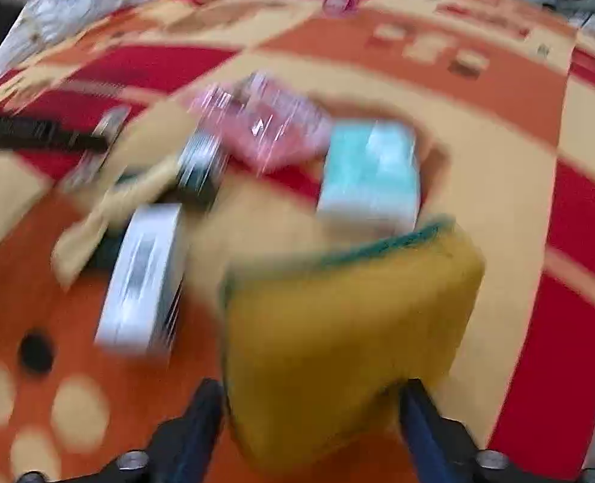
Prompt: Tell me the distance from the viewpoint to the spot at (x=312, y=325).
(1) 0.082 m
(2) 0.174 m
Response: (1)

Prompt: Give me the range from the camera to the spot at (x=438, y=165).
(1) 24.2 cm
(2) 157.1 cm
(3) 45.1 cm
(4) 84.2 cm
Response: (1)

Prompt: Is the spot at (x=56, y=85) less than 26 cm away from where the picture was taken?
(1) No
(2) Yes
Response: (1)

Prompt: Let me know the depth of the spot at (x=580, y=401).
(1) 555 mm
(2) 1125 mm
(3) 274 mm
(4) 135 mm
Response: (4)

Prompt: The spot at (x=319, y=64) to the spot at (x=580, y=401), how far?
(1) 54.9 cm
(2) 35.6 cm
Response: (2)

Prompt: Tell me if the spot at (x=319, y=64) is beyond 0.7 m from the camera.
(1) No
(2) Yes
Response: (1)

